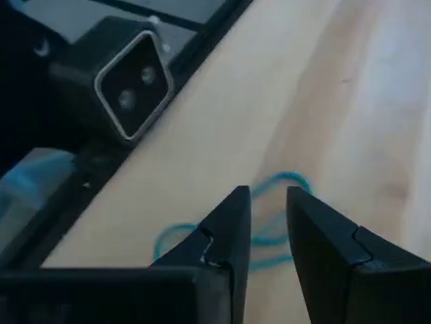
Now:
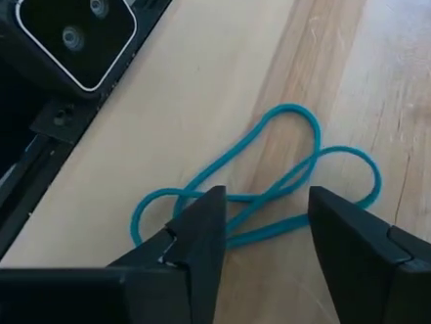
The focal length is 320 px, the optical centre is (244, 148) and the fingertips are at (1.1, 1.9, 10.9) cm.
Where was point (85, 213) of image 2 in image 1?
[113, 238]
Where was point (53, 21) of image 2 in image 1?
[115, 86]
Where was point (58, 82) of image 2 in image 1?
[107, 131]
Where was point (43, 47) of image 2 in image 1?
[107, 105]
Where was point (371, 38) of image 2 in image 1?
[355, 124]
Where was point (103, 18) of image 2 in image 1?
[149, 84]
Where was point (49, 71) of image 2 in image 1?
[104, 122]
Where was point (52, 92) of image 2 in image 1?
[93, 134]
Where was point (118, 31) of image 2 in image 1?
[156, 94]
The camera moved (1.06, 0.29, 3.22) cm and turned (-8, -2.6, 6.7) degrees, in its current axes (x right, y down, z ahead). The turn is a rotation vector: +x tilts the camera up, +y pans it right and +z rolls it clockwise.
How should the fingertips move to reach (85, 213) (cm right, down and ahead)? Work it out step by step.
Match in image 1: (113, 238)
Lens distortion: small
Without the rotation = (113, 238) rotated by (8, 2.6, -6.7) degrees = (142, 203)
Shift in x = 142 - 85 = 57 px
Pixels from centre = 142 - 244 = -102 px
Depth = (focal length * move right - pixels from centre * move ahead) / shift = (320 * 1.06 - (-102) * 3.22) / 57 = (339.2 - (-328.44)) / 57 = 667.64 / 57 = 11.7 cm
Right of the camera = (x - centre x) * depth / focal length = (85 - 244) * 11.7 / 320 = -5.8 cm
Down from the camera = (y - centre y) * depth / focal length = (213 - 148) * 11.7 / 320 = 2.4 cm
From the fingertips = (right, down, depth) - fingertips = (-5.8, 2.4, 11.7) - (1.1, 1.9, 10.9) = (-6.9, 0.5, 0.8) cm
Between the fingers? no
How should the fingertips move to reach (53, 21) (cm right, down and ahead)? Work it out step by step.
Match in image 1: (115, 86)
Lens distortion: small
Without the rotation = (115, 86) rotated by (8, 2.6, -6.7) degrees = (118, 55)
Shift in x = 118 - 53 = 65 px
Pixels from centre = 118 - 244 = -126 px
Depth = (focal length * move right - pixels from centre * move ahead) / shift = (320 * 1.06 - (-126) * 3.22) / 65 = (339.2 - (-405.72)) / 65 = 744.92 / 65 = 11.5 cm
Right of the camera ≈ -7.0 cm
Down from the camera ≈ -4.7 cm
From the fingertips = (right, down, depth) - fingertips = (-7.0, -4.7, 11.5) - (1.1, 1.9, 10.9) = (-8.1, -6.6, 0.6) cm
Between the fingers? no
